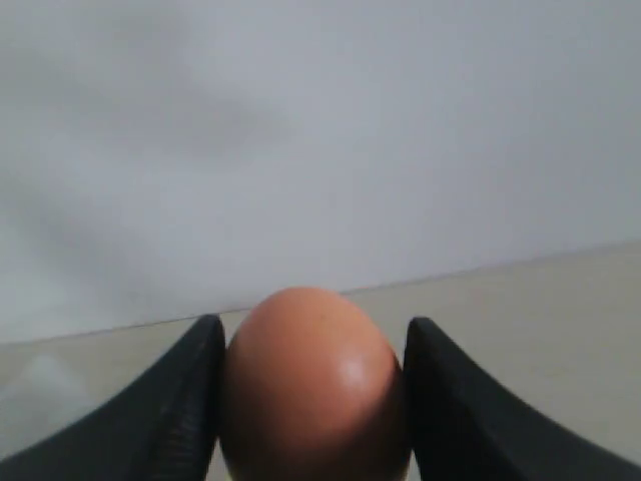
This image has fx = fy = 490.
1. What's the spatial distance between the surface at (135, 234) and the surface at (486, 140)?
Approximately 33.4 cm.
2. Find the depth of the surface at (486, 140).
Approximately 39.1 cm.
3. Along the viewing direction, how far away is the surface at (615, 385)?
Approximately 34.2 cm.
